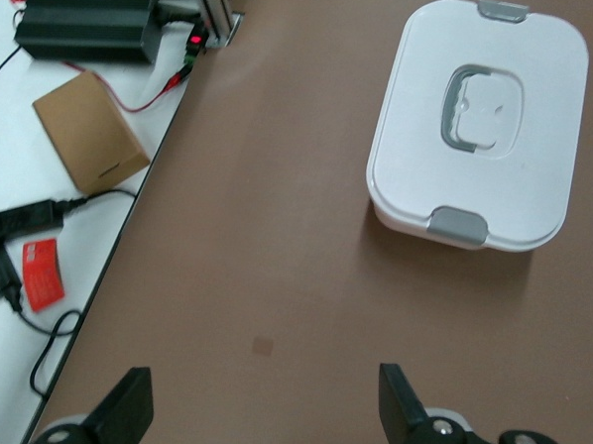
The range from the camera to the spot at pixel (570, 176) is forty-six centimetres.
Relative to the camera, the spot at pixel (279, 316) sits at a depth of fifty-eight centimetres.
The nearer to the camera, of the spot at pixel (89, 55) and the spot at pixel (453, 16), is the spot at pixel (453, 16).
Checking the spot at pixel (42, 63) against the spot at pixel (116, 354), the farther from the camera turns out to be the spot at pixel (42, 63).
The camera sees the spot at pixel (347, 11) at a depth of seventy-three centimetres.
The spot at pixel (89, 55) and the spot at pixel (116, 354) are fifty-three centimetres apart.
